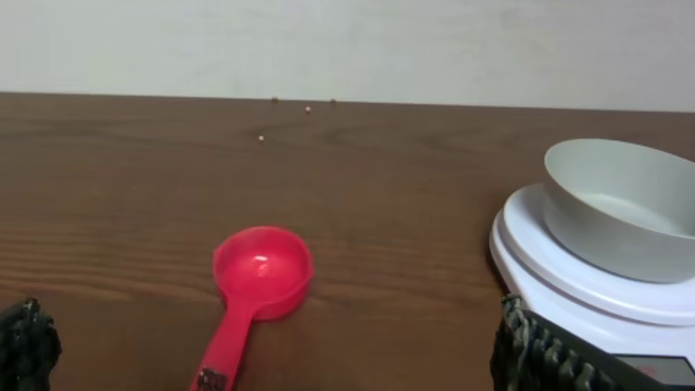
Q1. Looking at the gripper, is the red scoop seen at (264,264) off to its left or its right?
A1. left

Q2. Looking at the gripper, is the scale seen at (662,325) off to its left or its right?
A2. right

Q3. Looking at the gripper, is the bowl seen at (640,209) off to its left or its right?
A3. right

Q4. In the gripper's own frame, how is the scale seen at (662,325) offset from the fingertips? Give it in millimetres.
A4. right by 230 mm, down by 135 mm, forward by 139 mm

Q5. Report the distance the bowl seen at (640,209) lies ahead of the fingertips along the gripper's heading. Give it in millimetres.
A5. 230 mm

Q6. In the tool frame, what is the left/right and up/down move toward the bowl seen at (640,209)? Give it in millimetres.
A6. right by 271 mm, down by 109 mm

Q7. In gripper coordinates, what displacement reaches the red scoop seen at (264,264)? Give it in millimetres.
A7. left by 10 mm, down by 132 mm, forward by 195 mm

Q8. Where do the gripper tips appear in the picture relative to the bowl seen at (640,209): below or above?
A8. below

